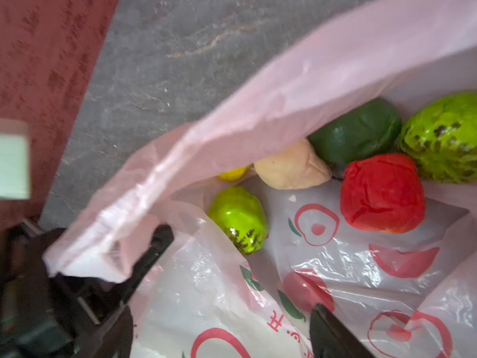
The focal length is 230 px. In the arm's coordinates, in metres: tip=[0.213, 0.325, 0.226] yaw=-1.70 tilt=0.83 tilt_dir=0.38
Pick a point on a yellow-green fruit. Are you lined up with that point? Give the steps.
Yellow-green fruit: at (458, 139)
Where the gripper would land if lowered straight down: (297, 269)
Gap right in the picture ≈ 0.139 m
Gap up in the picture ≈ 0.102 m
Picture right, in the arm's axes = (cos(yaw), sin(yaw)) = (cos(-1.70), sin(-1.70)) = (-0.129, -0.992)
Picture up, in the arm's axes = (-sin(yaw), cos(yaw)) = (0.992, -0.129)
Move = gap right × picture right + gap up × picture up = 0.139 × (-0.129, -0.992) + 0.102 × (0.992, -0.129) = (0.083, -0.151) m
New position = tip + move = (0.213, 0.325) + (0.083, -0.151) = (0.296, 0.174) m
Distance to move = √(0.083² + (-0.151)²) = 0.172 m
Lined up (within 0.02 m)? 0.172 ≥ 0.02, so no
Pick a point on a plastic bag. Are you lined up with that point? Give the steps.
Plastic bag: at (399, 320)
Where the gripper would land if lowered straight down: (297, 269)
Gap right in the picture ≈ 0.091 m
Gap up in the picture ≈ -0.039 m
Picture right, in the arm's axes = (cos(yaw), sin(yaw)) = (cos(-1.70), sin(-1.70)) = (-0.129, -0.992)
Picture up, in the arm's axes = (-sin(yaw), cos(yaw)) = (0.992, -0.129)
Move = gap right × picture right + gap up × picture up = 0.091 × (-0.129, -0.992) + (-0.039) × (0.992, -0.129) = (-0.050, -0.085) m
New position = tip + move = (0.213, 0.325) + (-0.050, -0.085) = (0.163, 0.240) m
Distance to move = √((-0.050)² + (-0.085)²) = 0.099 m
Lined up (within 0.02 m)? 0.099 ≥ 0.02, so no
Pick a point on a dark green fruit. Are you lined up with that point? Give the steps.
Dark green fruit: at (361, 135)
Where the gripper would land if lowered straight down: (297, 269)
Gap right in the picture ≈ 0.077 m
Gap up in the picture ≈ 0.122 m
Picture right, in the arm's axes = (cos(yaw), sin(yaw)) = (cos(-1.70), sin(-1.70)) = (-0.129, -0.992)
Picture up, in the arm's axes = (-sin(yaw), cos(yaw)) = (0.992, -0.129)
Move = gap right × picture right + gap up × picture up = 0.077 × (-0.129, -0.992) + 0.122 × (0.992, -0.129) = (0.111, -0.092) m
New position = tip + move = (0.213, 0.325) + (0.111, -0.092) = (0.324, 0.233) m
Distance to move = √(0.111² + (-0.092)²) = 0.144 m
Lined up (within 0.02 m)? 0.144 ≥ 0.02, so no
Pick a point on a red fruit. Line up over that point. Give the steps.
Red fruit: at (381, 194)
Where the gripper would land if lowered straight down: (297, 269)
Gap right in the picture ≈ 0.084 m
Gap up in the picture ≈ 0.066 m
Picture right, in the arm's axes = (cos(yaw), sin(yaw)) = (cos(-1.70), sin(-1.70)) = (-0.129, -0.992)
Picture up, in the arm's axes = (-sin(yaw), cos(yaw)) = (0.992, -0.129)
Move = gap right × picture right + gap up × picture up = 0.084 × (-0.129, -0.992) + 0.066 × (0.992, -0.129) = (0.055, -0.092) m
New position = tip + move = (0.213, 0.325) + (0.055, -0.092) = (0.268, 0.233) m
Distance to move = √(0.055² + (-0.092)²) = 0.107 m
Lined up before moving (within 0.02 m)? 0.107 ≥ 0.02, so no
